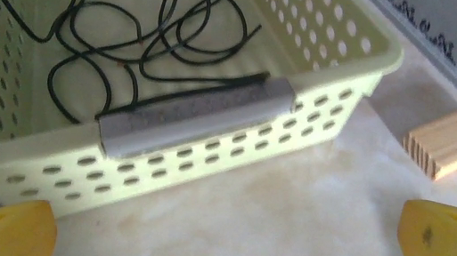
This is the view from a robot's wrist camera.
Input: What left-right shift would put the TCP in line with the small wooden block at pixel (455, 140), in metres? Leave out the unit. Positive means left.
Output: -0.145
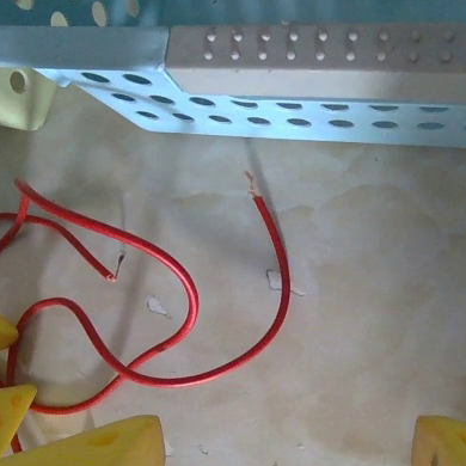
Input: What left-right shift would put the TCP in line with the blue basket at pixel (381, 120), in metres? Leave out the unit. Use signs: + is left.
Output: -0.030
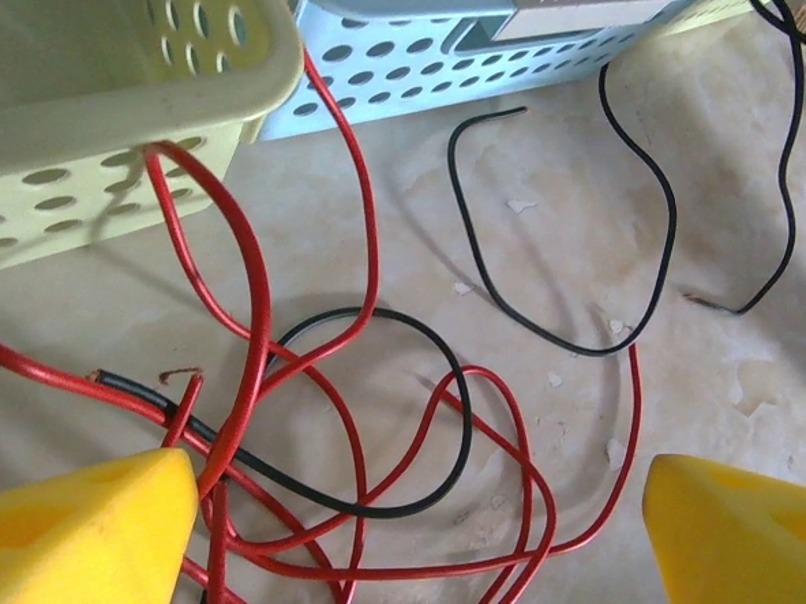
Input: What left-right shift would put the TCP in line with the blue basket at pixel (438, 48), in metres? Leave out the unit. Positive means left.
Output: -0.006
